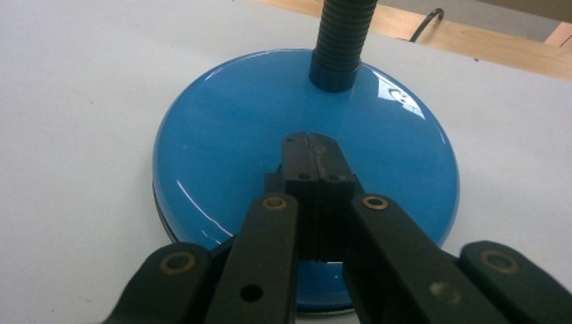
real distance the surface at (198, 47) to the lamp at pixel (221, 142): 11.4cm
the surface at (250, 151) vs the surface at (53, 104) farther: the surface at (53, 104)
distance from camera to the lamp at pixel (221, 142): 12.3cm
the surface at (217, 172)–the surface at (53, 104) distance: 11.8cm
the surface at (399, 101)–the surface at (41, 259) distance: 17.3cm
